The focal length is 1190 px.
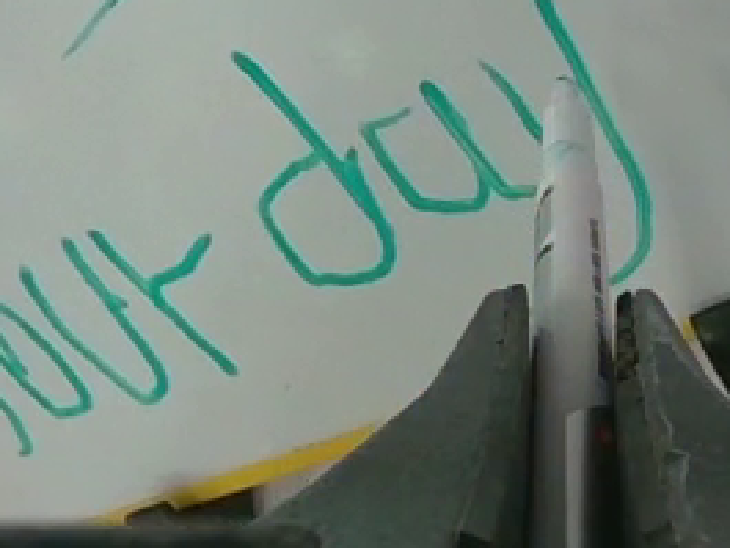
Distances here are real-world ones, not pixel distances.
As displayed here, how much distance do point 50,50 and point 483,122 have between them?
0.092m

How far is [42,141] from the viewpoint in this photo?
0.277 meters

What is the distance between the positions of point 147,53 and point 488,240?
81 mm

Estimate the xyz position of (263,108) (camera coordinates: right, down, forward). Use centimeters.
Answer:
(-2.0, -3.5, 25.5)

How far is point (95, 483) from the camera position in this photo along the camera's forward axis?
33.6 cm

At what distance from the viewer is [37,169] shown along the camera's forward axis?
0.925 ft

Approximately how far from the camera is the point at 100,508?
0.341 m

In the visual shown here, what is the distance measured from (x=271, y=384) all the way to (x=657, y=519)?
225 millimetres

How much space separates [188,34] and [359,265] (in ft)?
0.204

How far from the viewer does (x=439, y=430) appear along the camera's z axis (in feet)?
0.321

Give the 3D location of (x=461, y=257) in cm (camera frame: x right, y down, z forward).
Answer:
(2.2, -0.4, 26.2)

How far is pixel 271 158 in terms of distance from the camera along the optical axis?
262 millimetres

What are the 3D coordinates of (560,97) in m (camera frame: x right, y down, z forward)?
(0.033, -0.029, 0.194)

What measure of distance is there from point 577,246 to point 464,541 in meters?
0.078

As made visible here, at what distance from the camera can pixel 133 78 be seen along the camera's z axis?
260 millimetres

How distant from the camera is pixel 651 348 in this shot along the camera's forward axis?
0.116 m

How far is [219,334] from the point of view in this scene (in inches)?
11.62

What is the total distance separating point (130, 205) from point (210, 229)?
0.061 ft
